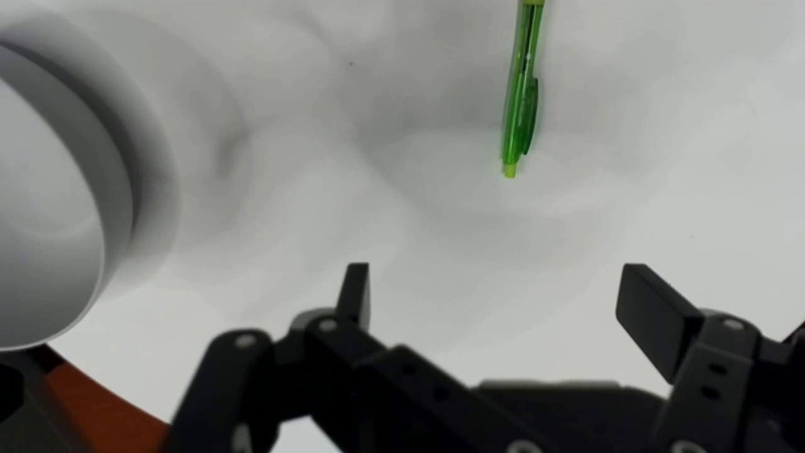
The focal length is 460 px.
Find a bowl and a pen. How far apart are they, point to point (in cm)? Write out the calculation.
Bowl: pixel (116, 189), depth ~ 23.4 cm
Pen: pixel (522, 94), depth ~ 23.9 cm
Difference across the image ~ 21.3 cm
Depth difference = 23.9 - 23.4 = 0.5 cm
Straight-line distance = sqrt(difference across the image**2 + depth difference**2) = sqrt(21.3**2 + 0.5**2) = 21.3 cm
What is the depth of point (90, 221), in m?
0.29
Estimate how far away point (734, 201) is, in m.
0.27
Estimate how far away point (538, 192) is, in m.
0.27
